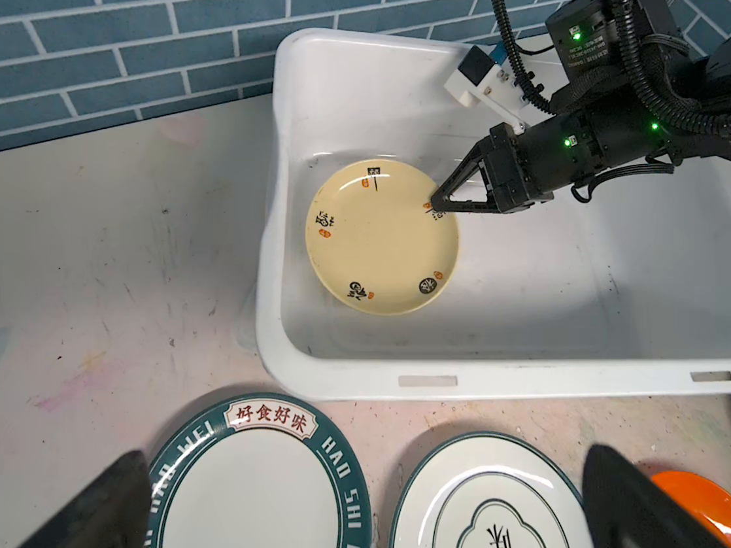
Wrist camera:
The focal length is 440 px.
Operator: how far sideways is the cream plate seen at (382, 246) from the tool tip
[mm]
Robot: right by 25 mm
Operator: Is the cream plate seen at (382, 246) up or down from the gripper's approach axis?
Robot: down
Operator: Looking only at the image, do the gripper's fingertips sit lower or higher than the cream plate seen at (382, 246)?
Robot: lower
